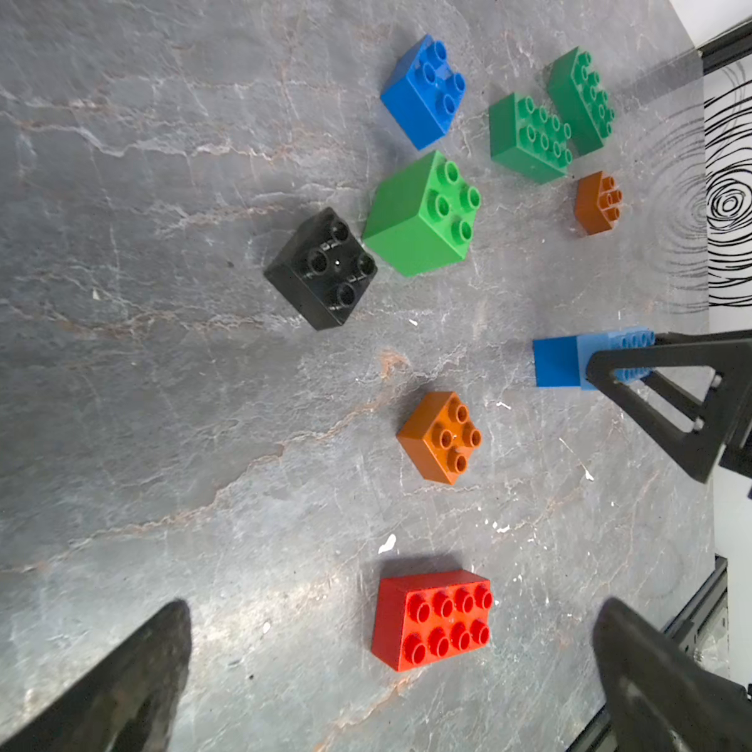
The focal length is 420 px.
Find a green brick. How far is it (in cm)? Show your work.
Pixel: (424, 205)
Endpoints: (389, 178), (458, 261)
Size in the image = √((458 − 389)² + (261 − 178)²) = 108 px
Real size ≈ 4.8 cm
Depth = focal length × real size / size in the image = 420 × 4.8 / 108 = 18.7 cm
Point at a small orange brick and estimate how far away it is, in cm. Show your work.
Pixel: (437, 437)
Endpoints: (411, 415), (470, 457)
Size in the image = √((470 − 411)² + (457 − 415)²) = 72 px
Real size ≈ 3.5 cm
Depth = focal length × real size / size in the image = 420 × 3.5 / 72 = 20.4 cm
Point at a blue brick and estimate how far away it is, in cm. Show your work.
Pixel: (424, 89)
Endpoints: (393, 115), (452, 72)
Size in the image = √((452 − 393)² + (115 − 72)²) = 73 px
Real size ≈ 3.6 cm
Depth = focal length × real size / size in the image = 420 × 3.6 / 73 = 20.7 cm
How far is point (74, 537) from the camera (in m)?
0.124
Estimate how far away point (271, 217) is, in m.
0.168
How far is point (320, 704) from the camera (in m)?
0.178
